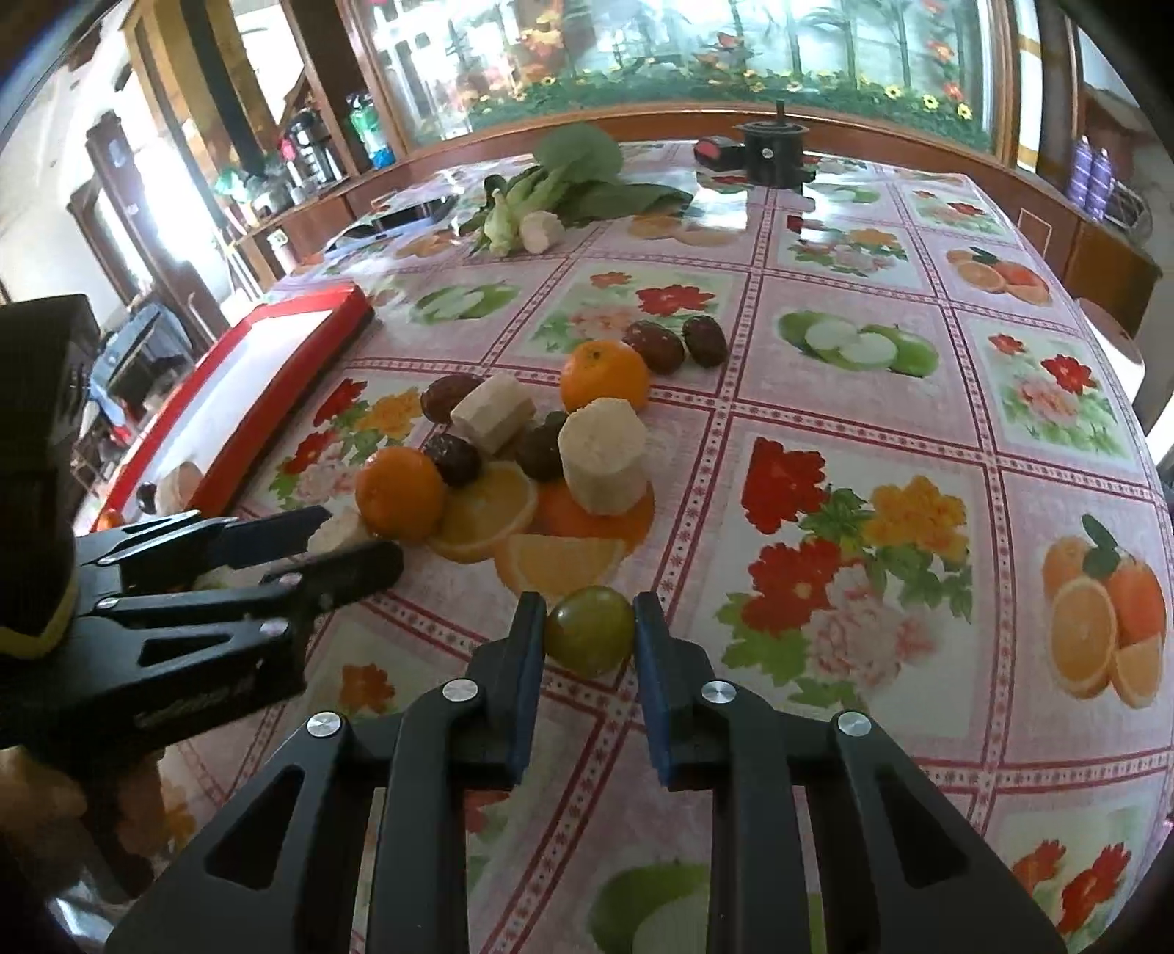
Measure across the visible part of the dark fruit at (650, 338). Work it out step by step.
Real span: about 2.7 cm
Opposite edges: (635, 322), (677, 368)
Apparent span = sqrt((677 - 635)^2 + (368 - 322)^2) = 62 px
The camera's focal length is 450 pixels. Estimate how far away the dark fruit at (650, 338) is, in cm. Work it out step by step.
Depth = focal length * real span / apparent span = 450 * 2.7 / 62 = 19.6 cm
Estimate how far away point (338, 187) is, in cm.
116.3
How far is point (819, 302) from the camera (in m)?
0.206
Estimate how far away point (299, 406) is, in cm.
24.9
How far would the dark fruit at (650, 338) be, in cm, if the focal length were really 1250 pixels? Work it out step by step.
Depth = focal length * real span / apparent span = 1250 * 2.7 / 62 = 54.4 cm
